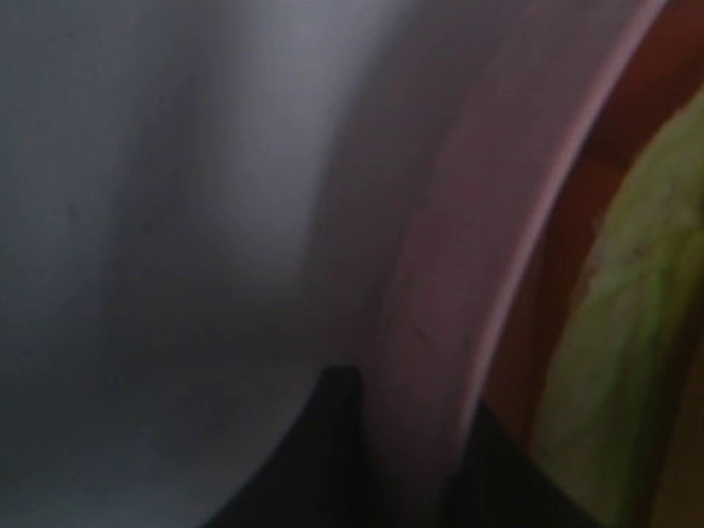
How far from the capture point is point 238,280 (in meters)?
0.14

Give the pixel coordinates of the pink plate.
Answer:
(461, 272)

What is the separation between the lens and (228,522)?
7.5cm

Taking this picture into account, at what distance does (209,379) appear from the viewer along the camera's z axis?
0.441 feet

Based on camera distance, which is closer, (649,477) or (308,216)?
(649,477)

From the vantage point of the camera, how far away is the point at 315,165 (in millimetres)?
139

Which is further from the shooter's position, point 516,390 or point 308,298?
point 308,298

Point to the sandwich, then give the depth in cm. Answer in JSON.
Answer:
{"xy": [677, 301], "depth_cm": 11.0}

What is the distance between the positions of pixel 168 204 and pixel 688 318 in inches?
3.41

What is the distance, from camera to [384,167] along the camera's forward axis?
0.15 metres

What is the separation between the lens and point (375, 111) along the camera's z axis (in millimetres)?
142

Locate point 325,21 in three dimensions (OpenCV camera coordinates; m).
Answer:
(-0.005, -0.045, 0.133)

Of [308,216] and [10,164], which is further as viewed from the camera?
[308,216]

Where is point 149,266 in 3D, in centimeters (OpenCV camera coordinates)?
(-3.4, 0.0, 12.5)

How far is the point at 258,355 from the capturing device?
0.14 meters

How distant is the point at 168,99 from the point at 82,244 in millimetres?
28

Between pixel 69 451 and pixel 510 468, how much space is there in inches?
2.88

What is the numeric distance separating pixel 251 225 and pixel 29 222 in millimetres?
37

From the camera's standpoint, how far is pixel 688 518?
112mm
